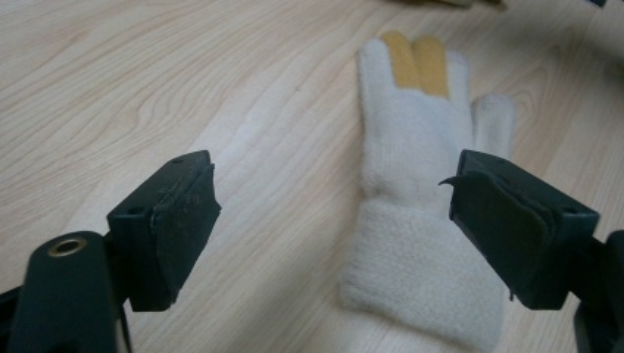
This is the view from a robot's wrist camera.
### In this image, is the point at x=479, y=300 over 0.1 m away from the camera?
Yes

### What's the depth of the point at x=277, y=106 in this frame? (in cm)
19.5 cm.

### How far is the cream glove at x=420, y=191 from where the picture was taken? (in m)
Around 0.170 m.

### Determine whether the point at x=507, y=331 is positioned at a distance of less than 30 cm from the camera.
Yes

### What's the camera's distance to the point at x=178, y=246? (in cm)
I'd estimate 7.8 cm.

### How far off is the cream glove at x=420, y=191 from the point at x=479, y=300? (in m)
roughly 0.060 m

